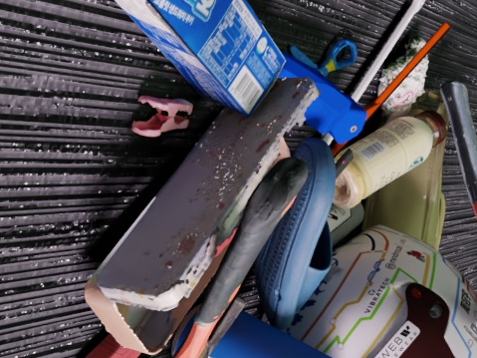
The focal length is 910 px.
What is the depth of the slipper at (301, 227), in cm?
81.0
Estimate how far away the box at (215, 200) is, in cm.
67.6
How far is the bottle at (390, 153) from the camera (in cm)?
96.8
